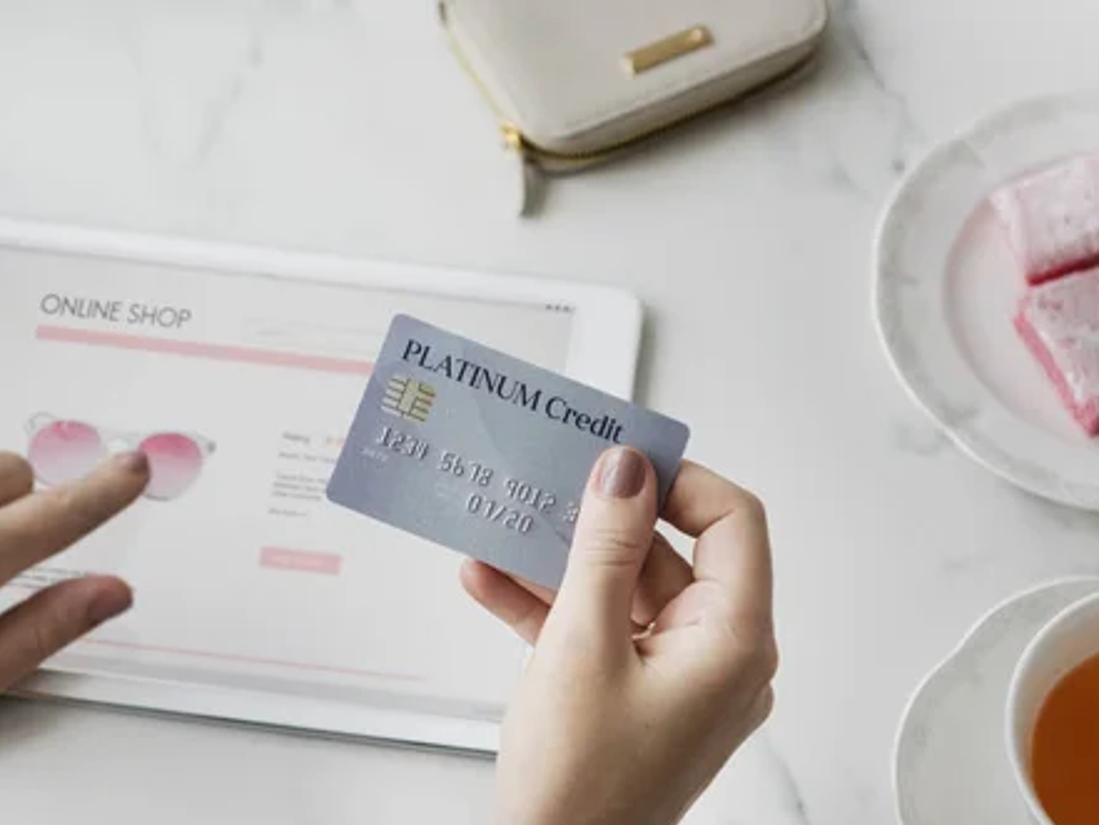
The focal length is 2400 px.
Q: In this photo, does the pink turkish delight cube at 1085,213 lie less than 17 inches from the point the shot was taken from? Return JSON.
A: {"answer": false}
Q: So is the gold clasp on purse further from the camera than 17 inches, would you say? Return JSON.
A: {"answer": true}
Q: Which lies at a shorter distance from the camera: the point at 1097,519 or the point at 676,701? Return JSON.
A: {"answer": "point at 676,701"}
Q: Distance between the pink turkish delight cube at 1085,213 and the digital tablet at 215,459 please
(in inches) Return JSON.
A: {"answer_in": 11.1}
Q: From the camera, how far is the credit card in inches? Return JSON.
A: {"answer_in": 25.9}
Q: What distance separates the credit card at 487,449 from the gold clasp on purse at 666,48 in inches? Return JSON.
A: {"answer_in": 7.6}
Q: Now find how far the point at 676,701 is from the point at 998,397. (in inches) Return JSON.
A: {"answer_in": 7.0}
